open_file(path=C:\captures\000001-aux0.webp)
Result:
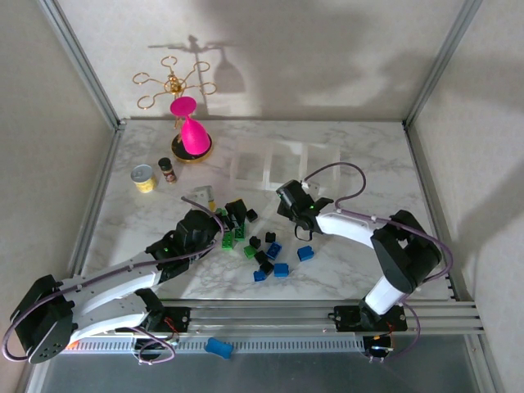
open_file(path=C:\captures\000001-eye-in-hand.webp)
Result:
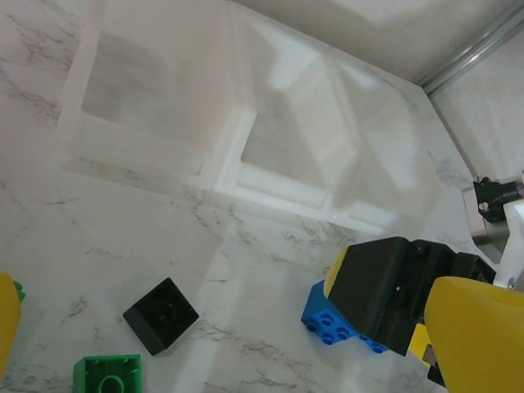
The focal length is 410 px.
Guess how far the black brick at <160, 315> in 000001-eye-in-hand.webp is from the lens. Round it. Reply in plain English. I'd estimate 10 in.
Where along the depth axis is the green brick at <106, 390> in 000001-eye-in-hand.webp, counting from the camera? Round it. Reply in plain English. Maybe 8 in.
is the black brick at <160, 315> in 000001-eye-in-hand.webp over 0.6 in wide Yes
